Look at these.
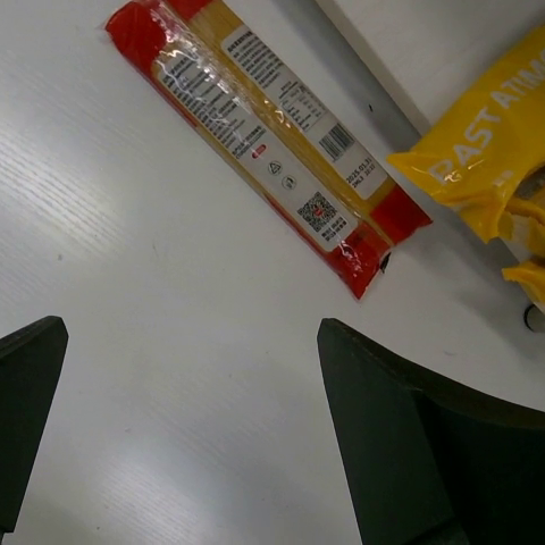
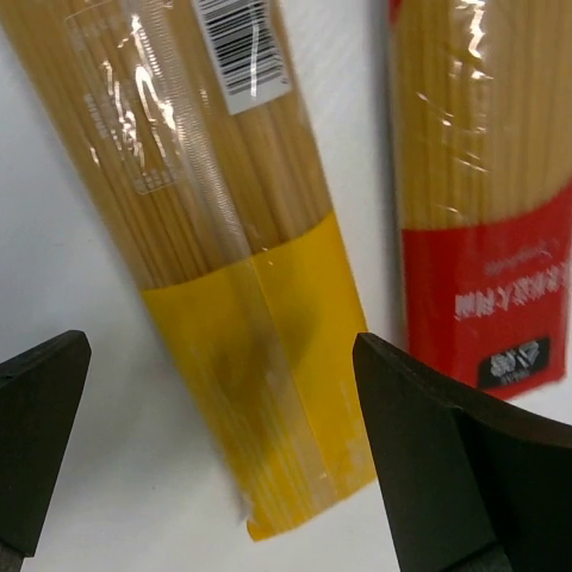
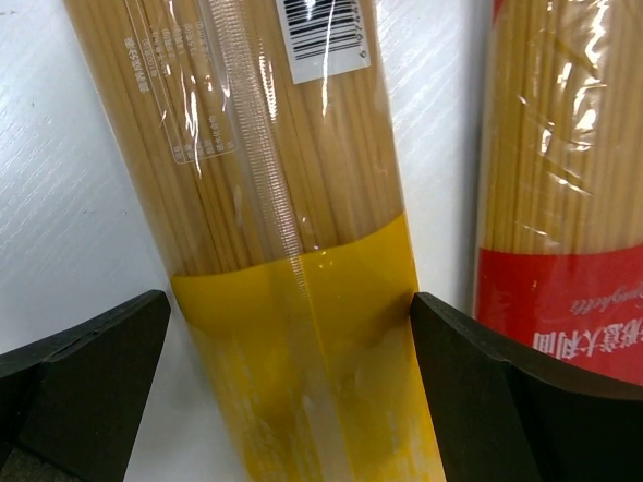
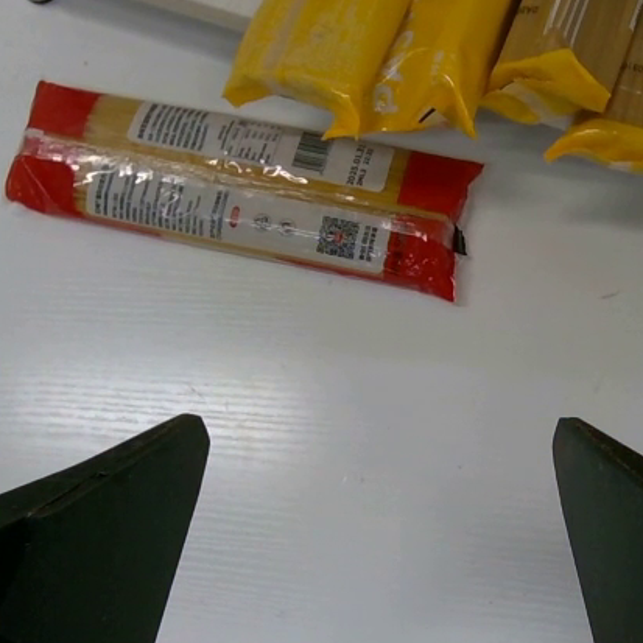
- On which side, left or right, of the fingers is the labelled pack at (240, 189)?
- left
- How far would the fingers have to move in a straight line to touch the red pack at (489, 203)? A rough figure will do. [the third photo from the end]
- 0.12 meters
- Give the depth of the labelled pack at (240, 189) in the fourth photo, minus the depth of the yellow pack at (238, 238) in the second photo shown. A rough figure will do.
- 0.21 meters
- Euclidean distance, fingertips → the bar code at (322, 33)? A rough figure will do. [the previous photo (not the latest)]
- 0.08 meters
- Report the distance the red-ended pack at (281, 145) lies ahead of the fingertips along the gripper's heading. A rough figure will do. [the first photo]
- 0.21 meters
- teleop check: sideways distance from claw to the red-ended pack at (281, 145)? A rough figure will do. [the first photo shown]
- right: 0.06 meters
